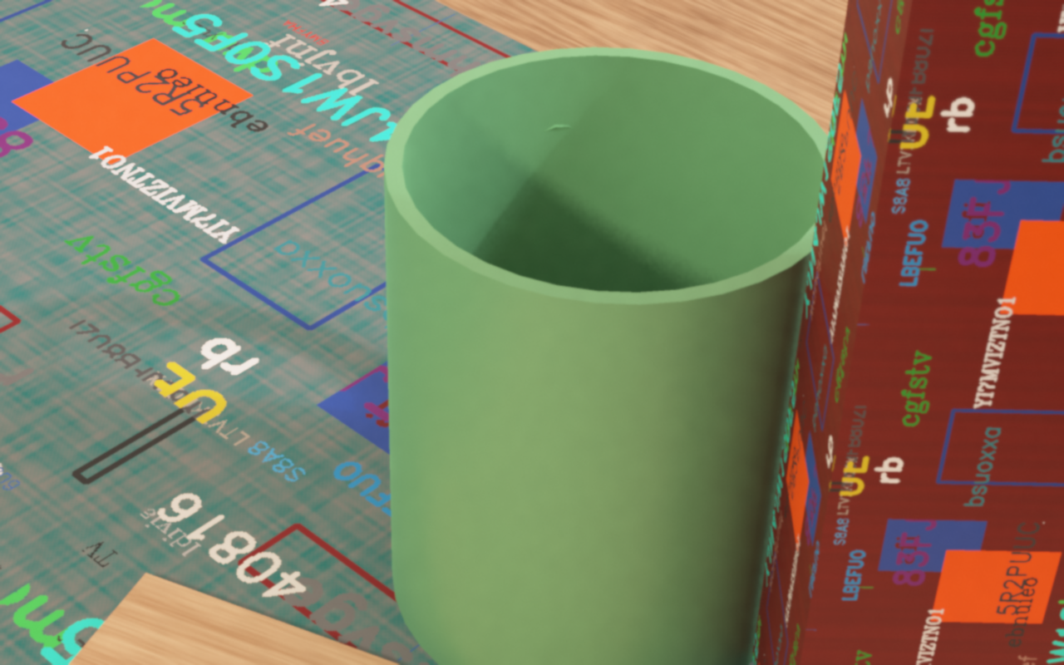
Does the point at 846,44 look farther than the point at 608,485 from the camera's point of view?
No

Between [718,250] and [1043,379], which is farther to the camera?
[718,250]

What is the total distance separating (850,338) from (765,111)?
85 millimetres

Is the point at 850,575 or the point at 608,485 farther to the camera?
the point at 608,485

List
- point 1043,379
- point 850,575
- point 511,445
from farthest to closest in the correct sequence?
point 511,445
point 850,575
point 1043,379

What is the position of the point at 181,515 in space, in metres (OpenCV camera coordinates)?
(-0.071, 0.037, 0.397)

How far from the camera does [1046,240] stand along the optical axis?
261 millimetres

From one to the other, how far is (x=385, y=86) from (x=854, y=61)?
0.880ft

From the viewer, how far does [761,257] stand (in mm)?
365

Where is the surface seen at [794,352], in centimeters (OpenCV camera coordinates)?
(4.3, 0.3, 32.3)

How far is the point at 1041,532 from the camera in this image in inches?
11.58

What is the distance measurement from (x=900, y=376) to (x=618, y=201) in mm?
112

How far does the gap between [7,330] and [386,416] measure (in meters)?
0.091

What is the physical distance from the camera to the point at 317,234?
1.558ft

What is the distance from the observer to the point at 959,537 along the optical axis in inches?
11.60

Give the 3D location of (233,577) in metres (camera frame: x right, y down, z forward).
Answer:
(-0.058, 0.048, 0.384)

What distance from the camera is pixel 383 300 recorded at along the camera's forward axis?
17.92 inches

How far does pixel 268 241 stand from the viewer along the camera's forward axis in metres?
0.472

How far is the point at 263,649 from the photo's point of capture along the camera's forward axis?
0.366 metres

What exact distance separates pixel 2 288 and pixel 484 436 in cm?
17.6

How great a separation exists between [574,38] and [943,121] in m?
1.686

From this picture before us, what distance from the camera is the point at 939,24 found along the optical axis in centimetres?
24.0

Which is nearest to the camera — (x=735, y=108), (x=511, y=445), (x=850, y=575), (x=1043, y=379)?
(x=1043, y=379)
